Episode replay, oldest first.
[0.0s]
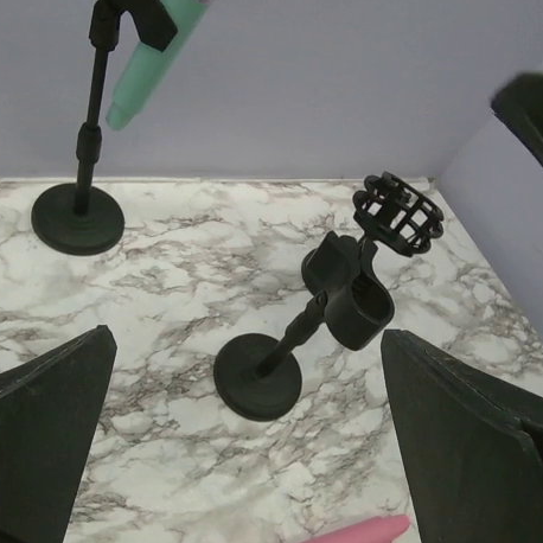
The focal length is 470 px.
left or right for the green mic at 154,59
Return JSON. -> {"answer": "left"}
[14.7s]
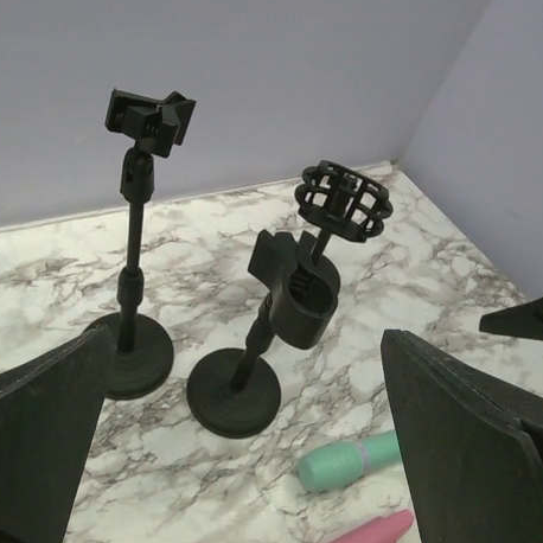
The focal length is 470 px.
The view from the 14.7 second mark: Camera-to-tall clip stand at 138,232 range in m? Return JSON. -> {"answer_m": 0.384}
